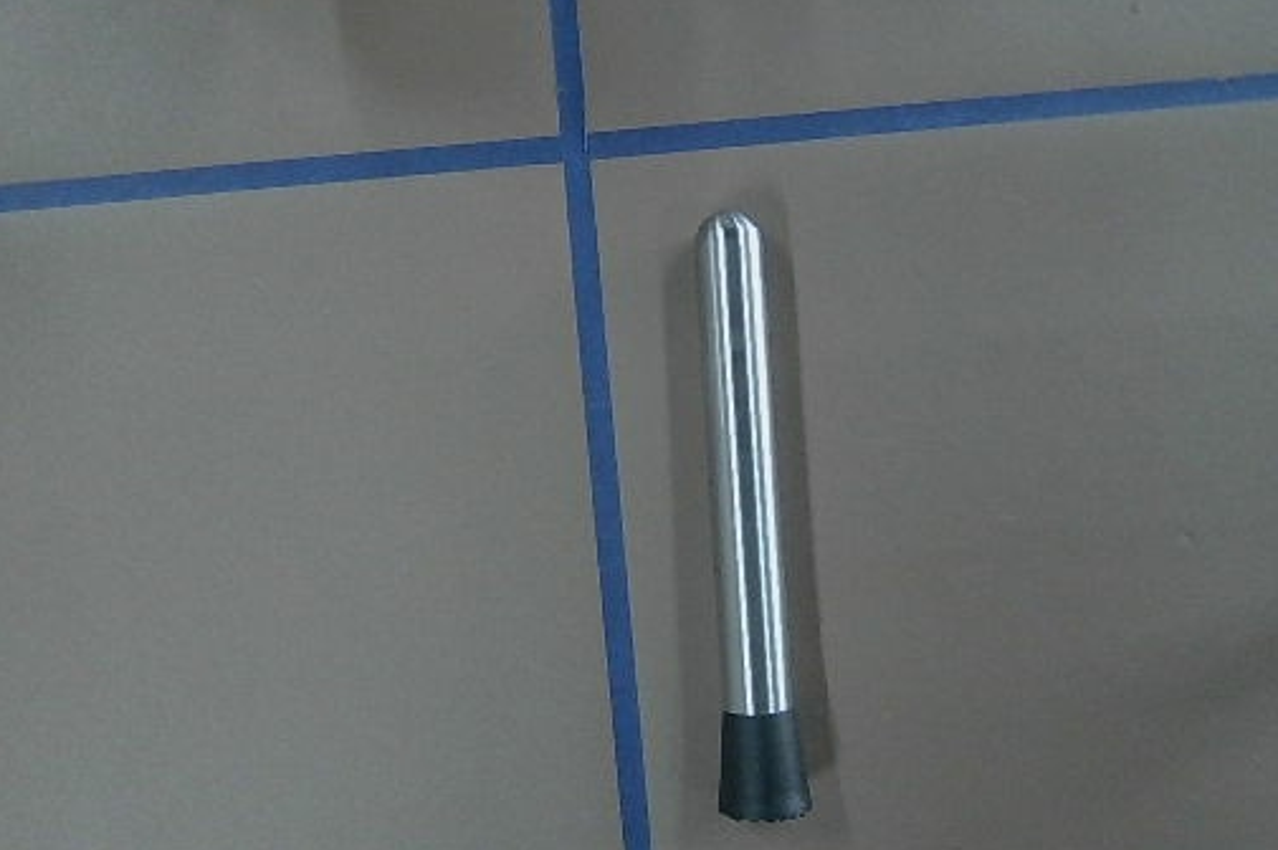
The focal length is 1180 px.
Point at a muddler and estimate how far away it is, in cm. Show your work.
Location: (747, 519)
Opposite edges: (743, 212), (766, 819)
Apparent size = sqrt((766 - 743)^2 + (819 - 212)^2) = 607 px
Actual size ≈ 20.6 cm
Distance = focal length * actual size / apparent size = 1180 * 20.6 / 607 = 40.0 cm
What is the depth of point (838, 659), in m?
0.42
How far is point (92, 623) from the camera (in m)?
0.42
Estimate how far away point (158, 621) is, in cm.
42.0
